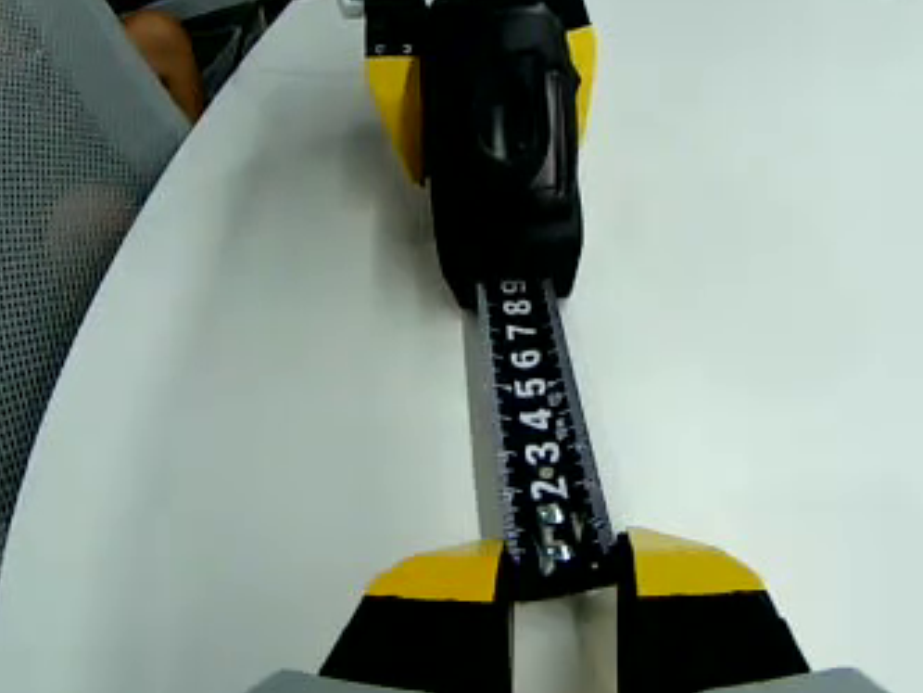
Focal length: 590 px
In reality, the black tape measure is 0.02 m wide.
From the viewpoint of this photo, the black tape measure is 0.12 m away.
